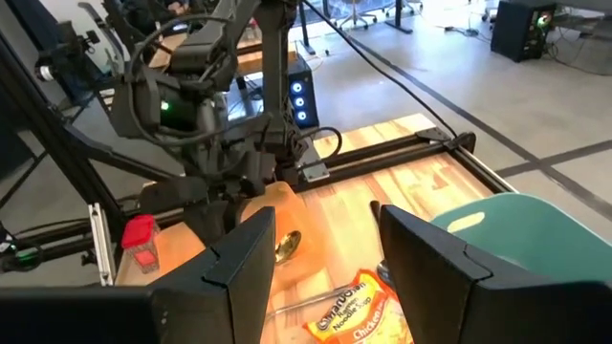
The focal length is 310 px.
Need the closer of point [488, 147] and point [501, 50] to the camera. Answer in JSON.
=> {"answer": "point [488, 147]"}
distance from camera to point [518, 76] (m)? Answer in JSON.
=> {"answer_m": 2.81}
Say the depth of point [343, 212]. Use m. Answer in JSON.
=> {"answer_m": 0.61}
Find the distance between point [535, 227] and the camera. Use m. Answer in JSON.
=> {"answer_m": 0.42}
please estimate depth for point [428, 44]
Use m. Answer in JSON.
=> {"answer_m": 3.87}
